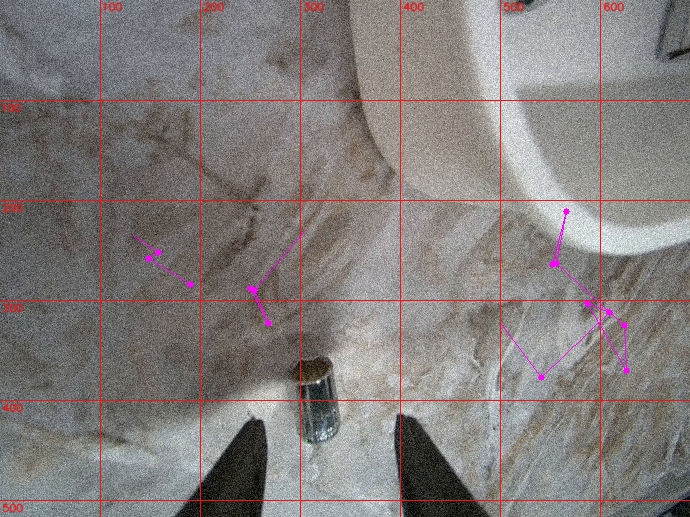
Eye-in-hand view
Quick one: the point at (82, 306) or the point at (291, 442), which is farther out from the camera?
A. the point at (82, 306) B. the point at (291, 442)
B.

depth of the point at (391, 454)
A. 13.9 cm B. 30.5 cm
A.

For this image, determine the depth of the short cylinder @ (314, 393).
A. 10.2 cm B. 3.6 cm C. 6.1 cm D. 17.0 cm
A.

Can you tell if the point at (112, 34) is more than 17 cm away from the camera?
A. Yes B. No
B.

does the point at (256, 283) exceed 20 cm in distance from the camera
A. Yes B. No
B.

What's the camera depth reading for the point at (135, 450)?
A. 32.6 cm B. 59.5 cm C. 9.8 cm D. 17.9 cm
C.

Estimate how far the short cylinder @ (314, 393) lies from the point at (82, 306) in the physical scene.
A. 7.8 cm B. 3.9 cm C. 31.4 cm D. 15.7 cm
A.

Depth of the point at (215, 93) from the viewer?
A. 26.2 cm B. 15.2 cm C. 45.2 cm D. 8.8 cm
D.

